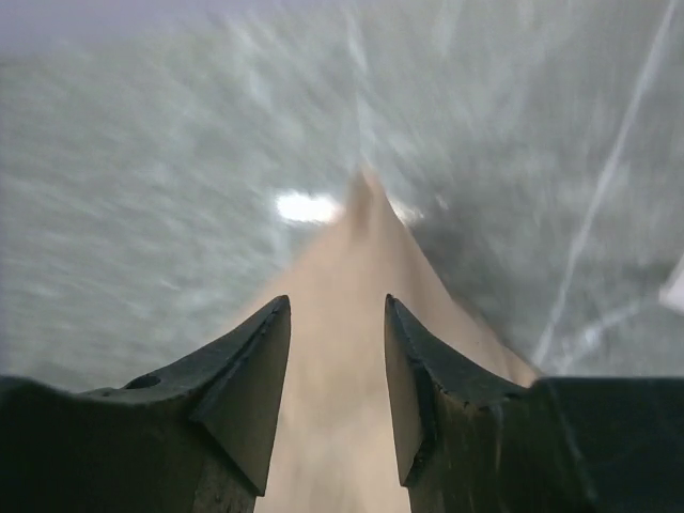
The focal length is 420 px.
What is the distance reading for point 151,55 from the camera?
0.464 metres

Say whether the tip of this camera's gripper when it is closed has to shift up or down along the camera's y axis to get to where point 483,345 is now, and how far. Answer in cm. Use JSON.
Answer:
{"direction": "down", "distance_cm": 5.5}

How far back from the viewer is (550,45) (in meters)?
0.313

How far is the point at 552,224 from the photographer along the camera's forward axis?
1.054 feet

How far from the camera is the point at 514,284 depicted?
335 millimetres

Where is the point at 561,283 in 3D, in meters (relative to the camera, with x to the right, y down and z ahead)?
(0.162, 0.022, 0.321)

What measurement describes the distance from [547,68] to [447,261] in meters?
0.166

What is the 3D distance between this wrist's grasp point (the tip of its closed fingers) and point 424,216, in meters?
0.226

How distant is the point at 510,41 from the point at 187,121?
0.326 meters

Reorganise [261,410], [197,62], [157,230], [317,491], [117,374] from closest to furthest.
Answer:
1. [261,410]
2. [317,491]
3. [197,62]
4. [157,230]
5. [117,374]

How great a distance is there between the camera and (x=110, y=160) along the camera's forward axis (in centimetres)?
49.9

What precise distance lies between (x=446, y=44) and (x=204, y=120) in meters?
0.254

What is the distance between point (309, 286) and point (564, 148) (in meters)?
0.244

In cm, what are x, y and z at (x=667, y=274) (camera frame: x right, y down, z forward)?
(22.5, 1.4, 29.4)

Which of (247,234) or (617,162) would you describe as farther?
(247,234)

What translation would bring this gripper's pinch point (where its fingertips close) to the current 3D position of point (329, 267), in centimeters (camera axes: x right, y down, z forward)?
(-1.4, -0.6, 24.0)

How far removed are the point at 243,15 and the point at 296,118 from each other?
0.396ft

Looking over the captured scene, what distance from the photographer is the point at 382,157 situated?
0.369 metres

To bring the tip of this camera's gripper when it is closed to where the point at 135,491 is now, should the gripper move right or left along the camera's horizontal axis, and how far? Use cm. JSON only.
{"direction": "left", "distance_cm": 2.2}

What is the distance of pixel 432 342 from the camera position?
0.328 feet

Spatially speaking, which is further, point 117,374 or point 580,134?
point 117,374

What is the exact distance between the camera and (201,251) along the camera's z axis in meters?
0.454

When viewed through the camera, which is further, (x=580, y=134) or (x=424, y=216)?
(x=424, y=216)

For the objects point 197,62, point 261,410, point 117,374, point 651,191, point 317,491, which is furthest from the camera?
point 117,374

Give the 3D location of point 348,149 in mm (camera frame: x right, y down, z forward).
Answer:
(-2, -95, 381)

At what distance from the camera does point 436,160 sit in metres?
0.352

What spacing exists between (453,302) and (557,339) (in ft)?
0.273
